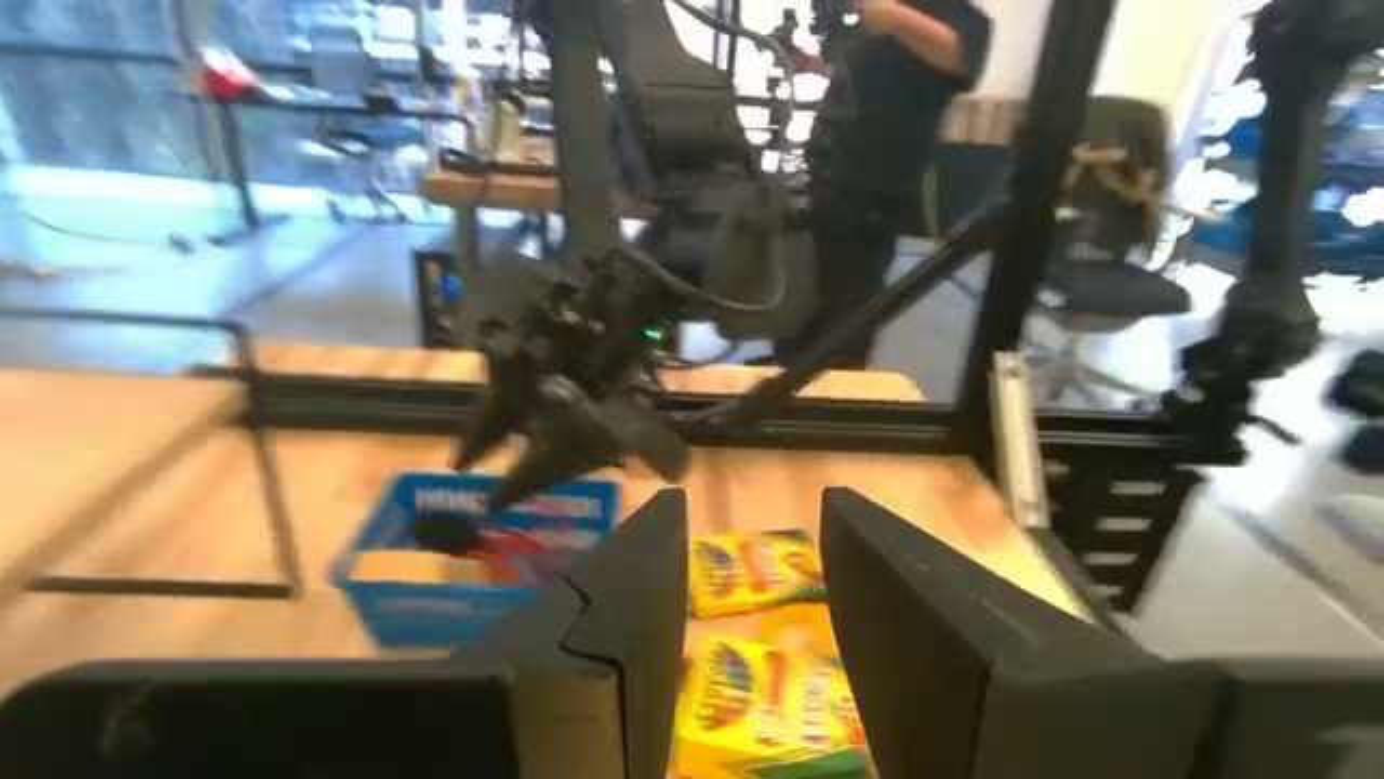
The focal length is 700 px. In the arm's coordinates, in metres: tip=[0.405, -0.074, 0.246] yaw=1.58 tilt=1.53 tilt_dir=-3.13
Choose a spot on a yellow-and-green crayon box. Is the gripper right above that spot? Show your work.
Yellow-and-green crayon box: pixel (751, 570)
Where the gripper would land: below the picture
Offset right in the picture ~ 0.040 m
Offset up in the picture ~ 0.300 m
Picture right, in the arm's axes = (cos(yaw), sin(yaw)) = (cos(1.58), sin(1.58)) = (-0.009, 1.000)
Picture up, in the arm's axes = (-sin(yaw), cos(yaw)) = (-1.000, -0.009)
Move = offset right * picture right + offset up * picture up = 0.040 * (-0.009, 1.000) + 0.300 * (-1.000, -0.009) = (-0.300, 0.037) m
New position = tip + move = (0.405, -0.074) + (-0.300, 0.037) = (0.105, -0.037) m
Distance to move = sqrt((-0.300)**2 + 0.037**2) = 0.302 m
Lined up (within 0.02 m)? 0.302 >= 0.02, so no
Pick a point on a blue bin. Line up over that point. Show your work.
Blue bin: pixel (416, 615)
Where the gripper would land: below the picture
Offset right in the picture ~ -0.153 m
Offset up in the picture ~ 0.212 m
Picture right, in the arm's axes = (cos(yaw), sin(yaw)) = (cos(1.58), sin(1.58)) = (-0.009, 1.000)
Picture up, in the arm's axes = (-sin(yaw), cos(yaw)) = (-1.000, -0.009)
Move = offset right * picture right + offset up * picture up = -0.153 * (-0.009, 1.000) + 0.212 * (-1.000, -0.009) = (-0.211, -0.155) m
New position = tip + move = (0.405, -0.074) + (-0.211, -0.155) = (0.194, -0.229) m
Distance to move = sqrt((-0.211)**2 + (-0.155)**2) = 0.262 m
Lined up to begin with (within 0.02 m)? 0.262 >= 0.02, so no
